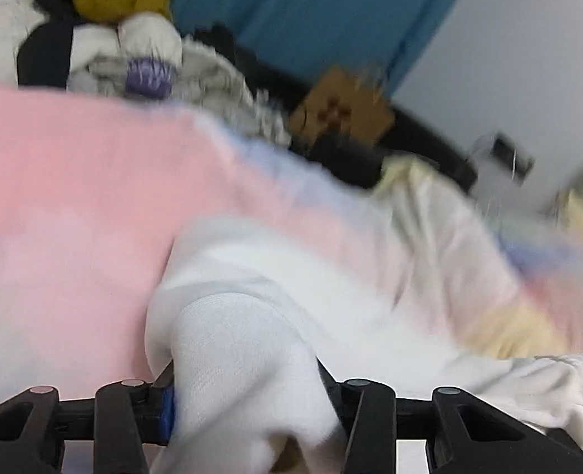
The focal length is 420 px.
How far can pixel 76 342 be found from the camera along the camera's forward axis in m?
0.18

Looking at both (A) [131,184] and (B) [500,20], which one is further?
(B) [500,20]

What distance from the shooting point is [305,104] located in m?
1.38

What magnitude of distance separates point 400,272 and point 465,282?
0.08m

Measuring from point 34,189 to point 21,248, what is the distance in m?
0.05

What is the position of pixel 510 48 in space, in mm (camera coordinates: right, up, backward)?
(837, 707, -1279)

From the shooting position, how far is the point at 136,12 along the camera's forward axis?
0.80 meters

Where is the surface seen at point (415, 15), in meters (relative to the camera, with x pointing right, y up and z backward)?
(0.564, 0.967, -1.574)

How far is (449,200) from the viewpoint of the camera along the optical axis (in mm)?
540

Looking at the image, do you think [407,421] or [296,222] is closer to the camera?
[407,421]

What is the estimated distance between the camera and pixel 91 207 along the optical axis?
25.1 cm

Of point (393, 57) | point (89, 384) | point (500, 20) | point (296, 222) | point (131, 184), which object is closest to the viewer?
point (89, 384)

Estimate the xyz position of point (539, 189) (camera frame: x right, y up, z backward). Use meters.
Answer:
(0.802, 0.159, -1.158)

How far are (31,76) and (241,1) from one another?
0.89m

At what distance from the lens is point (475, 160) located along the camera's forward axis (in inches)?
53.81

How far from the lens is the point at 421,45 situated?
1.61 meters

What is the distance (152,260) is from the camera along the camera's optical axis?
0.25 metres

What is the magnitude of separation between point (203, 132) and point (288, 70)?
1267 mm

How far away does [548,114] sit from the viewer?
3.776 ft

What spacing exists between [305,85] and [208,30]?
51.8 centimetres

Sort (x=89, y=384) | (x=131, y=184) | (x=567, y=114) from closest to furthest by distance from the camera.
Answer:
(x=89, y=384) → (x=131, y=184) → (x=567, y=114)

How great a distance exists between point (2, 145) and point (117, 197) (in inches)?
3.83

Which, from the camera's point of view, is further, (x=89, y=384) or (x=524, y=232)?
(x=524, y=232)
